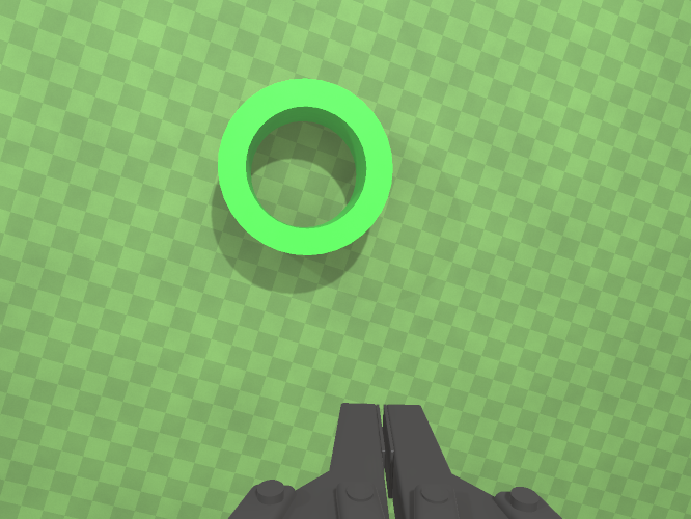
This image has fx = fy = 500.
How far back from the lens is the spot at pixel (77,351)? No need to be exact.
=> Roughly 35 cm from the viewpoint.
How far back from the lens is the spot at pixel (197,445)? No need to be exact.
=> Roughly 37 cm from the viewpoint.
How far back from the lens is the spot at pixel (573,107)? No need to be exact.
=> Roughly 38 cm from the viewpoint.
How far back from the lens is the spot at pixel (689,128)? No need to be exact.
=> Roughly 39 cm from the viewpoint.
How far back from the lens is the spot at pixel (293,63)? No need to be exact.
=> Roughly 36 cm from the viewpoint.
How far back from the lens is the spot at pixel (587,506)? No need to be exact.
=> Roughly 41 cm from the viewpoint.
